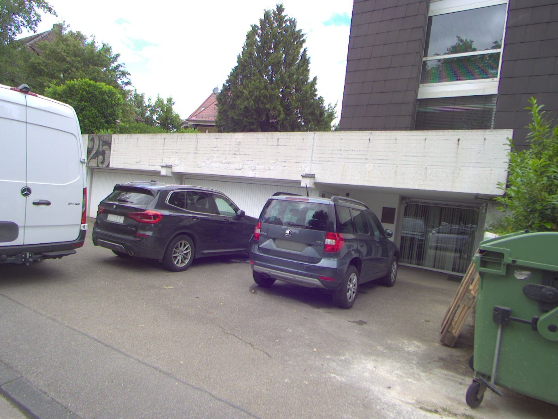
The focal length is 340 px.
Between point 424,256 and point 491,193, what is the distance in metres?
3.61

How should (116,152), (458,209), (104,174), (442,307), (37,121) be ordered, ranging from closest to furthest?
(37,121), (442,307), (458,209), (116,152), (104,174)

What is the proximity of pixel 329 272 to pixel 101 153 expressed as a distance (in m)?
12.3

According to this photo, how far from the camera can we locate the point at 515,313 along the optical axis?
2.70 metres

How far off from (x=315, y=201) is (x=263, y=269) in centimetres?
478

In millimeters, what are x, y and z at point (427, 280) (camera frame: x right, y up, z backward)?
(3639, -1698, -8670)

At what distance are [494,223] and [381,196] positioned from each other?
344 centimetres

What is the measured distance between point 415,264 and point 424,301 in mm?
4687

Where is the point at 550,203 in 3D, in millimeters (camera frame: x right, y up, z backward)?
(2801, 58, -3732)

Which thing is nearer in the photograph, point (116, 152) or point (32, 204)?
point (32, 204)

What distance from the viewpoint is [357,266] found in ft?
18.9

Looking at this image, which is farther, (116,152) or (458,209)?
(116,152)

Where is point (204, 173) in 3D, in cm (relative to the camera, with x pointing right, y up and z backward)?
(-247, 115, -1124)

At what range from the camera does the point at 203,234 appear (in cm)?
698

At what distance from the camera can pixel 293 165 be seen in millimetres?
9721

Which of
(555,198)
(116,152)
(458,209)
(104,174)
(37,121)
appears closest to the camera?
(555,198)

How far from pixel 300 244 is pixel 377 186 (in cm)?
412

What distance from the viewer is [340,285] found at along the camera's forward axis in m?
5.11

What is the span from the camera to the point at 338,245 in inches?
203

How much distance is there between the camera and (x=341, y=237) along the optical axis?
200 inches

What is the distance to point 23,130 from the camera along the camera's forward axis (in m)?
4.51

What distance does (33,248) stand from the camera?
460cm
